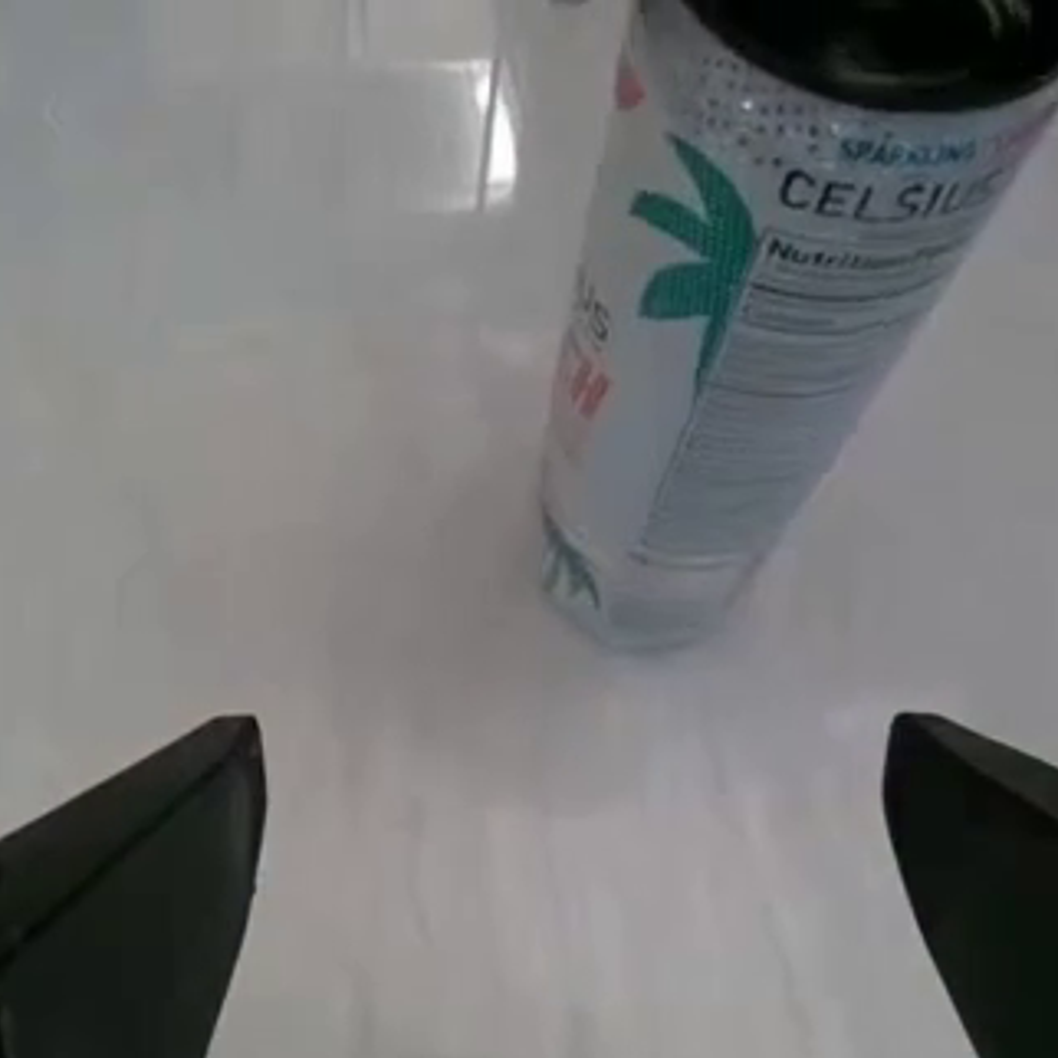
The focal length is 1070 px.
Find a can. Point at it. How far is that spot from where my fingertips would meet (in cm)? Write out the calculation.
Where the fingertips would meet: at (587, 769), depth ≈ 10.9 cm
Can: at (829, 119), depth ≈ 12.6 cm
Forward = object depth - fingertip depth = 12.6 - 10.9 = 1.7 cm
Right of the fingertips ≈ 3.1 cm
Down from the fingertips ≈ -7.4 cm
Straight-line distance = √(forward² + right² + down²) = √(1.7² + 3.1² + (-7.4)²) = 8.2 cm
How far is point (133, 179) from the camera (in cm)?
32.3
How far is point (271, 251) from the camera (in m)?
0.312
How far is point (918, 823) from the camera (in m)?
0.101
